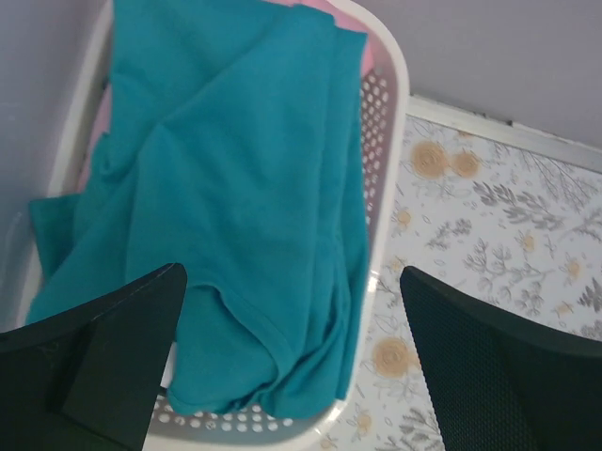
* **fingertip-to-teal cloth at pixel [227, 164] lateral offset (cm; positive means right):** -4.0
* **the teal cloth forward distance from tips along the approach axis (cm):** 9.2
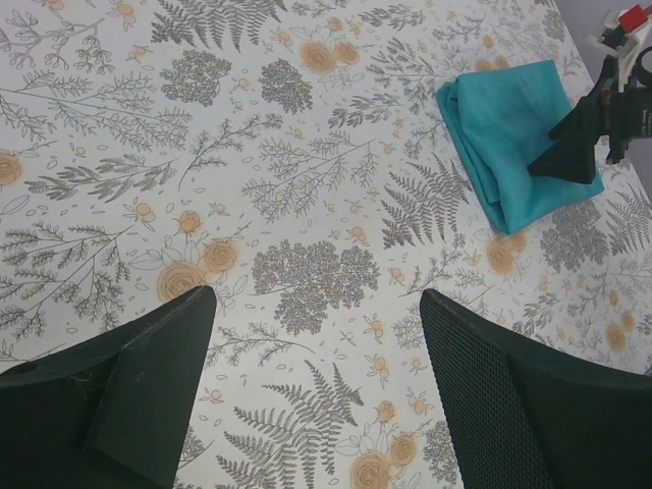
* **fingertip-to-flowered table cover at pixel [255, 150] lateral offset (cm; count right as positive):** -6.1
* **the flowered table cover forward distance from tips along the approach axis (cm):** 23.6
